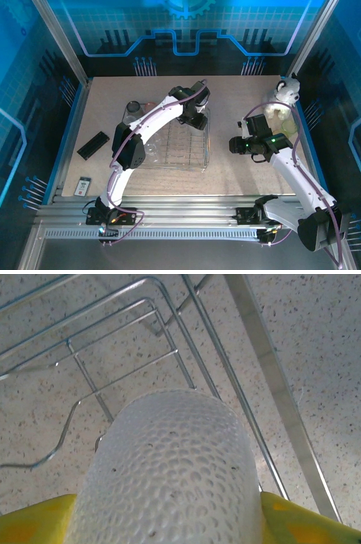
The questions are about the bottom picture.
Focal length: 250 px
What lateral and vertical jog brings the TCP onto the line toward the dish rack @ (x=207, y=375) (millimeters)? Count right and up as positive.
36, 12
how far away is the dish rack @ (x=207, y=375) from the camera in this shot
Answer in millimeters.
203
